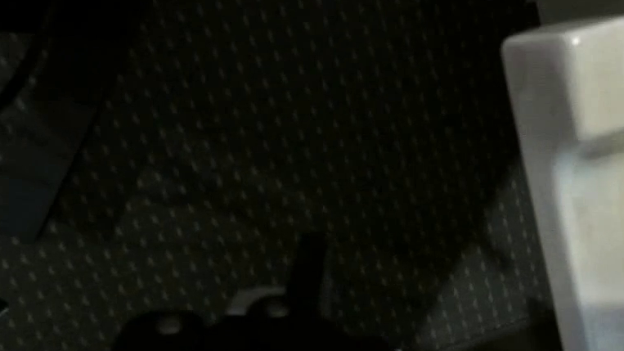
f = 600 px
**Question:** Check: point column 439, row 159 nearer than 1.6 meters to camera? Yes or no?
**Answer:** yes

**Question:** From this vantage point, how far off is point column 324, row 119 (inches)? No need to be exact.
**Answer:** Point column 324, row 119 sits about 35 inches away.

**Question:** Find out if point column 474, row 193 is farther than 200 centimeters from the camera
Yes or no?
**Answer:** no

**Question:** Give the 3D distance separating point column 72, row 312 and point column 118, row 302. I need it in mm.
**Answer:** It's about 65 millimeters.

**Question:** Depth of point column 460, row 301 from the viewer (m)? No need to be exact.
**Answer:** 0.95 meters, roughly.

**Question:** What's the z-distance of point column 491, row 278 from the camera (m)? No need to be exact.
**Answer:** The depth is 0.94 meters.

